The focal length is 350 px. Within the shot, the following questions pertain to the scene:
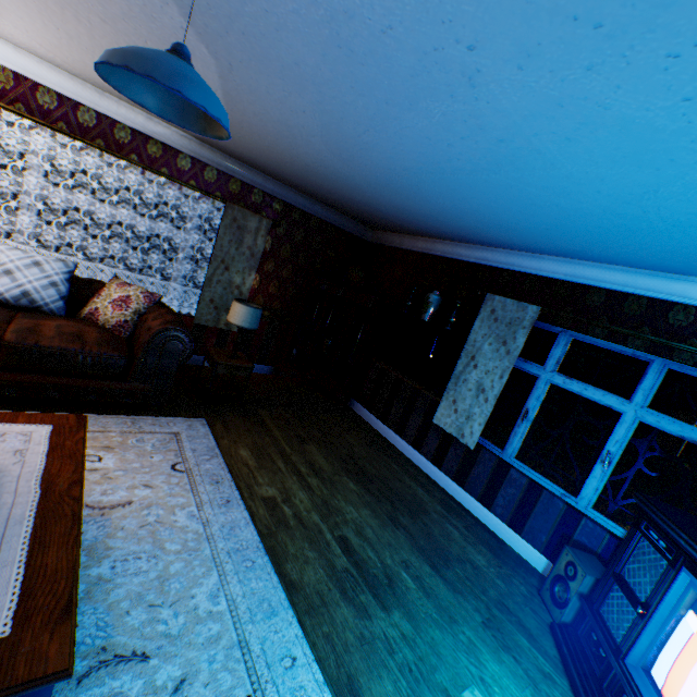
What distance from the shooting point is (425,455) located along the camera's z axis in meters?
5.03

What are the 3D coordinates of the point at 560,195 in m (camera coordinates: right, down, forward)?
(1.49, -1.07, 2.44)

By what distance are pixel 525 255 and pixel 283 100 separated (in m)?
3.20

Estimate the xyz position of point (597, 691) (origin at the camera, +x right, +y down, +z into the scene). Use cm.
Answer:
(170, 234, 238)

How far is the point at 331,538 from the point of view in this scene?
10.1 feet

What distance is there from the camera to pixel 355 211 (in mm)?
5551

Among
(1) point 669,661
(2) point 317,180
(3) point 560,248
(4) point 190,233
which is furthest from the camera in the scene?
(4) point 190,233

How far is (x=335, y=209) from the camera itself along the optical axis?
235 inches

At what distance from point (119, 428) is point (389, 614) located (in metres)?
2.95

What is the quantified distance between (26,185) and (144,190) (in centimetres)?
126

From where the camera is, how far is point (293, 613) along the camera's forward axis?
2.26 meters

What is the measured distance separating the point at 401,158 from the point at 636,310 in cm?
273

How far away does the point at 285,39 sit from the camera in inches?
72.1

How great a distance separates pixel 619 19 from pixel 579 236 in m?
2.31

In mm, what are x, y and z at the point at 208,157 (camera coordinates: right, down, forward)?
(-1940, -2650, 4832)

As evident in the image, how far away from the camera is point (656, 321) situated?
10.8 feet

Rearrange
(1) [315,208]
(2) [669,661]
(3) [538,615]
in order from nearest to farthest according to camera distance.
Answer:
(2) [669,661] → (3) [538,615] → (1) [315,208]

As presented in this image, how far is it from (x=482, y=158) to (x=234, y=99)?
6.76ft

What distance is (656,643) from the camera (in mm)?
2201

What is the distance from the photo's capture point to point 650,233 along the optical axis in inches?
99.1

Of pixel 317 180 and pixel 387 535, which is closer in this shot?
pixel 387 535

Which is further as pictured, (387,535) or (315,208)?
(315,208)

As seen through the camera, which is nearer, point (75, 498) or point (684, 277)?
point (75, 498)
